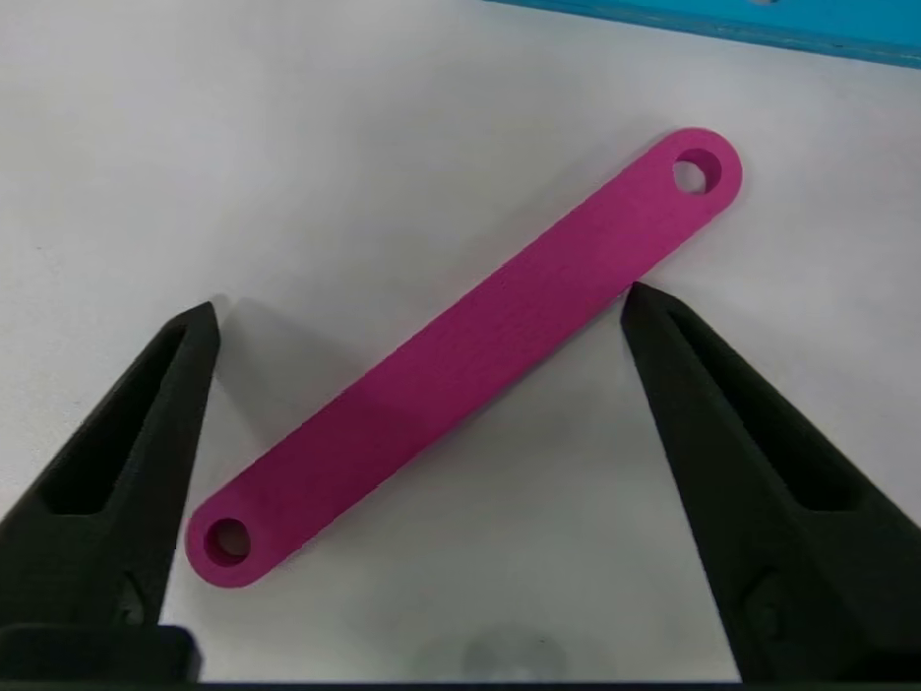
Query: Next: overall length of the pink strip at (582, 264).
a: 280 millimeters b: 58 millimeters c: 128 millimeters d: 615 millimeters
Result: c
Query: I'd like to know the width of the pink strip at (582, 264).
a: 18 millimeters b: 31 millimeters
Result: a
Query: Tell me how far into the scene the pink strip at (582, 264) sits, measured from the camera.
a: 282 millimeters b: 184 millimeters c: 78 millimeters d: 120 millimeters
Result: d
